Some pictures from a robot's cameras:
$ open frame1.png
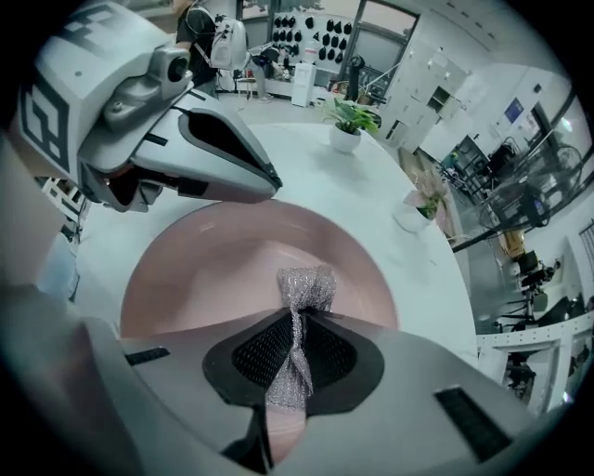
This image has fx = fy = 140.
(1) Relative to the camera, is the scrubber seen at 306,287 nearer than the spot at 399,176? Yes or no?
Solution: yes
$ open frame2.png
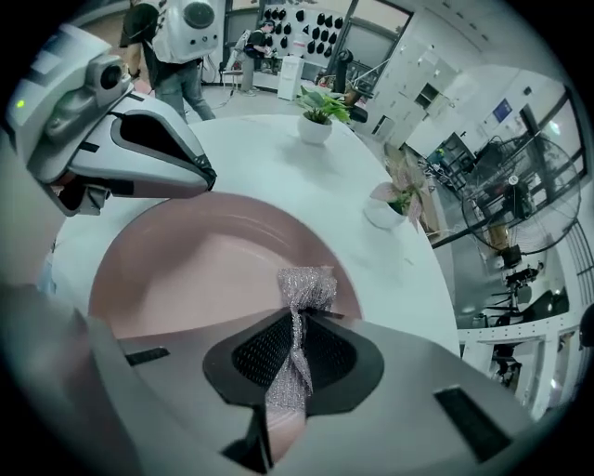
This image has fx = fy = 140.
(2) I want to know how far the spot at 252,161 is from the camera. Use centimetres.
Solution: about 18.5cm
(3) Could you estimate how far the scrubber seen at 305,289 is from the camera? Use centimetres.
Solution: about 11.0cm
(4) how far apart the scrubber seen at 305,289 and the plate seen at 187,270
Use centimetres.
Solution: about 11.3cm
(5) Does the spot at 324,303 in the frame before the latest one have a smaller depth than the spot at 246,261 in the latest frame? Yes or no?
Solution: yes
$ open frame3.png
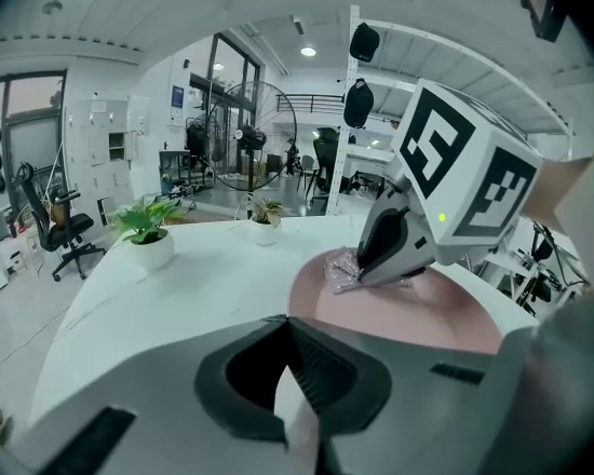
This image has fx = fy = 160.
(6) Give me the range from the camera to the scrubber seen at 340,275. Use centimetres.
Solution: about 19.9cm
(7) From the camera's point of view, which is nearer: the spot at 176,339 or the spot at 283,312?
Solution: the spot at 176,339
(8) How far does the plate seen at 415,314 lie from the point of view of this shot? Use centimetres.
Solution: about 17.3cm
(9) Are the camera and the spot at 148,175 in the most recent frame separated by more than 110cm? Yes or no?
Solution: yes
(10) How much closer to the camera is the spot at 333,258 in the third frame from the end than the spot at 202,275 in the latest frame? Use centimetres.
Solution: 4.9cm
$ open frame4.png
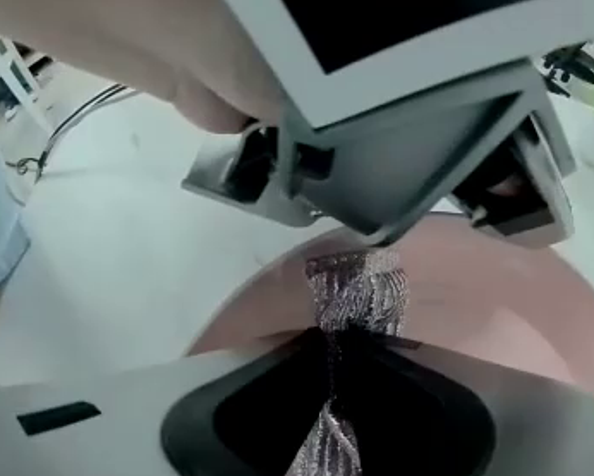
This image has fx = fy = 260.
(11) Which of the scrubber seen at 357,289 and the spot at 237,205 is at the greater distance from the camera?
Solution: the spot at 237,205
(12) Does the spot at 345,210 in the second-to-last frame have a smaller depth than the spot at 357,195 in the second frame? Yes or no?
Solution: no
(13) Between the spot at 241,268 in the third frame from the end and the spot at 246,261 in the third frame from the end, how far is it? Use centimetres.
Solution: about 0.8cm
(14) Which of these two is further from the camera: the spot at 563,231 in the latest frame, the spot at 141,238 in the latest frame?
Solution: the spot at 141,238 in the latest frame
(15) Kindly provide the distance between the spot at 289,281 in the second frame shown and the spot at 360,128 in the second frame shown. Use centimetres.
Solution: about 290.0cm
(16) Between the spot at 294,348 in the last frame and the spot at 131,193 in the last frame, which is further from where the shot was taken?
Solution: the spot at 131,193 in the last frame
